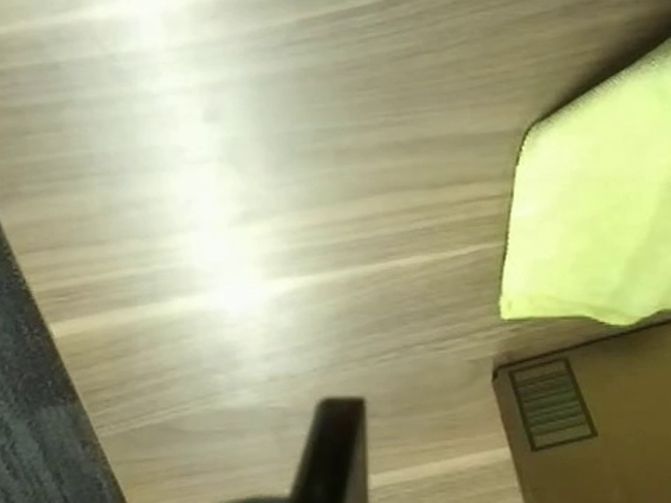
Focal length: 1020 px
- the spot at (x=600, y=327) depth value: 24.6 inches
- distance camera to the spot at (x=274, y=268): 23.5 inches
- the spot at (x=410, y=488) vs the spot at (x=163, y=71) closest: the spot at (x=163, y=71)
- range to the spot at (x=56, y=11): 20.5 inches
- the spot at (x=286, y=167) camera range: 22.3 inches
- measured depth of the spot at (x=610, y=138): 21.1 inches
